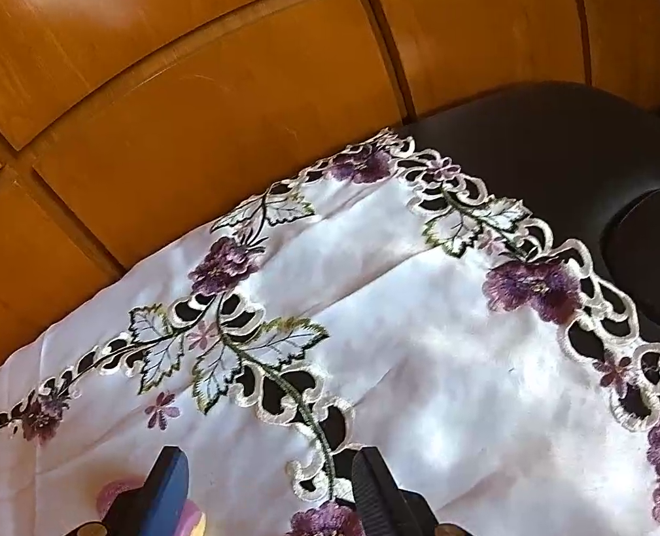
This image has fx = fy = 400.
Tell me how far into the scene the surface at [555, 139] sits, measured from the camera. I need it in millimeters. 319
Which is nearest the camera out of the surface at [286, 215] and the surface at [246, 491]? surface at [246, 491]
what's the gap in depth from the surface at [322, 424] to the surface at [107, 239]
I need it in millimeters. 189
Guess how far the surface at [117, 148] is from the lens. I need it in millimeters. 346
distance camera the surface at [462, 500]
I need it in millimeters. 153
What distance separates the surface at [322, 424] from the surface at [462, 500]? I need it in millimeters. 85
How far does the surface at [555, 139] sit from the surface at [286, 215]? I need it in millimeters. 260
